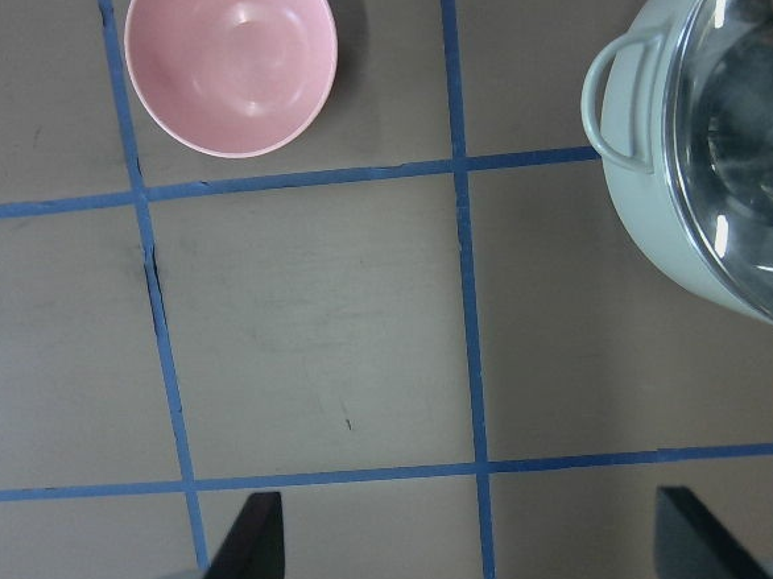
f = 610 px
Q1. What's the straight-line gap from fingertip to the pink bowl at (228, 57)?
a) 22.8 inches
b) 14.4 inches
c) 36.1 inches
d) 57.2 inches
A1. b

